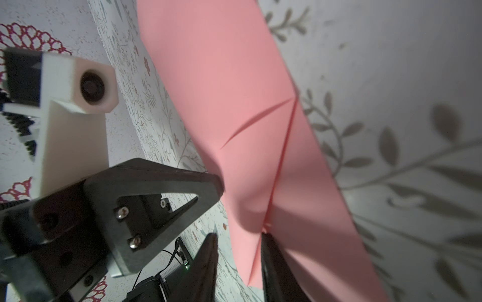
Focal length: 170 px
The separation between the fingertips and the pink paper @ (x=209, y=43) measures 9.5 centimeters.
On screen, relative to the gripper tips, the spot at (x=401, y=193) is higher.
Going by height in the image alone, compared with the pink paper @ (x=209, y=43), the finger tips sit lower.
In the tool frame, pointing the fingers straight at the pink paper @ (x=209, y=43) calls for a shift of 1.1 centimeters to the left and 9.2 centimeters up.
